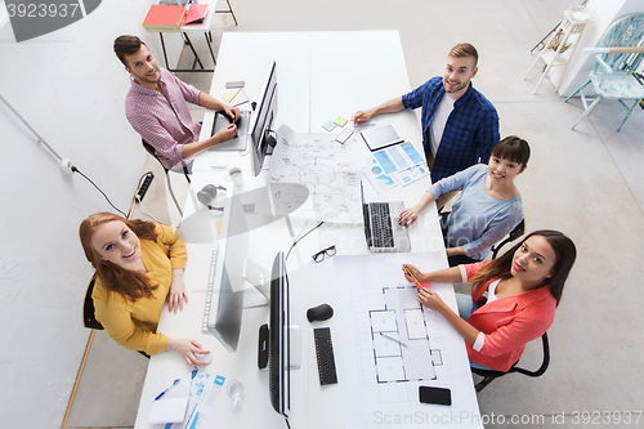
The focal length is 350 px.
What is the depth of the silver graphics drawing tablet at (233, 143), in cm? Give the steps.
Opposite edges: (212, 129), (248, 129)
Physical size across the line of sight ≈ 24.8 cm
Size in pixels = 248 - 212 = 36 px
Depth = focal length × physical size / size in pixels = 350 × 24.8 / 36 = 241.1 cm
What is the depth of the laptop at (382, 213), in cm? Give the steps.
Opposite edges: (361, 181), (370, 251)
Physical size across the line of sight ≈ 38.8 cm
Size in pixels = √((370 - 361)² + (251 - 181)²) = 71 px
Depth = focal length × physical size / size in pixels = 350 × 38.8 / 71 = 191.3 cm
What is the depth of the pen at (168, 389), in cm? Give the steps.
Opposite edges: (154, 401), (179, 378)
Physical size across the line of sight ≈ 14.3 cm
Size in pixels = √((179 - 154)² + (401 - 378)²) = 34 px
Depth = focal length × physical size / size in pixels = 350 × 14.3 / 34 = 147.2 cm
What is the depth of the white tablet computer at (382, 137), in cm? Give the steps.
Opposite edges: (360, 131), (403, 140)
Physical size across the line of sight ≈ 29.6 cm
Size in pixels = √((403 - 360)² + (140 - 131)²) = 44 px
Depth = focal length × physical size / size in pixels = 350 × 29.6 / 44 = 235.5 cm
